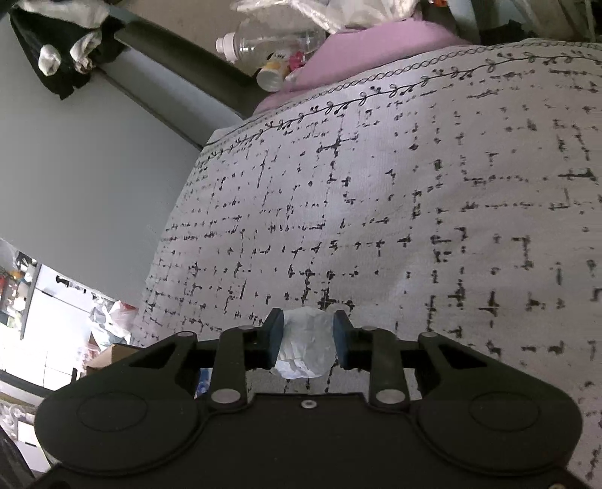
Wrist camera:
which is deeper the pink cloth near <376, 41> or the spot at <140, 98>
the spot at <140, 98>
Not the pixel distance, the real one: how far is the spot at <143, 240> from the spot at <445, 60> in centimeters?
136cm
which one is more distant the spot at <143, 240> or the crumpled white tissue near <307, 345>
the spot at <143, 240>
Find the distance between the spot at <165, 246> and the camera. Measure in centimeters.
40cm
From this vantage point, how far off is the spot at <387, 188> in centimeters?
21cm
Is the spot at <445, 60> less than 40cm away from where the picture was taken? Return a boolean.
true
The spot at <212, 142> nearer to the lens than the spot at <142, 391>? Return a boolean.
false
